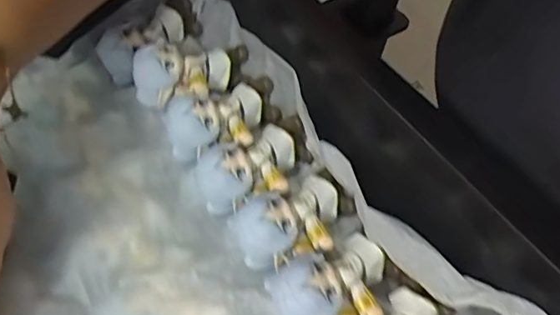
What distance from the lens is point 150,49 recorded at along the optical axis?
250 mm

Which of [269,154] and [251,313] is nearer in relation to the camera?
[251,313]

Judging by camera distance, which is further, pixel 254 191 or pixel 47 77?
pixel 47 77

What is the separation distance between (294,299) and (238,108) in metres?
0.103

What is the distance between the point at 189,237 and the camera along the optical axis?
22.9 cm

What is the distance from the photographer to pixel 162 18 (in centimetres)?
28.3

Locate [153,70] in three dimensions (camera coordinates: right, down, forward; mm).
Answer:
(-65, -45, 251)

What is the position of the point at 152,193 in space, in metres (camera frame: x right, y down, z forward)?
(-0.063, 0.018, 0.241)

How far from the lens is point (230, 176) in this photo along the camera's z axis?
221 mm

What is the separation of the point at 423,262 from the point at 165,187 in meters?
0.126

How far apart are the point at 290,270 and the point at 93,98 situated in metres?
0.155

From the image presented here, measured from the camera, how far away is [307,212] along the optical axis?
0.216 meters

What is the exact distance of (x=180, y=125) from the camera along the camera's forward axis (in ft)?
0.767

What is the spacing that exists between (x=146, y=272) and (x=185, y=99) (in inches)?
3.31

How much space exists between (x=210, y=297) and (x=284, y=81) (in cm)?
11.9

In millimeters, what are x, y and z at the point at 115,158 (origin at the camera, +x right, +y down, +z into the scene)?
(-84, 1, 248)

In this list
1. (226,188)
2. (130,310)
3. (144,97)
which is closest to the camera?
(130,310)

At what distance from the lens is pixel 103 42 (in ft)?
0.866

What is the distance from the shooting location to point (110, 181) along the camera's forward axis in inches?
9.40

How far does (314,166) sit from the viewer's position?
253 mm

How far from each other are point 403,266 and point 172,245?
0.103 m

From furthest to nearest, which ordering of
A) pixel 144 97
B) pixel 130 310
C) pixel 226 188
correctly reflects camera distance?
pixel 144 97, pixel 226 188, pixel 130 310

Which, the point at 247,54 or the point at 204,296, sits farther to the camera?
the point at 247,54
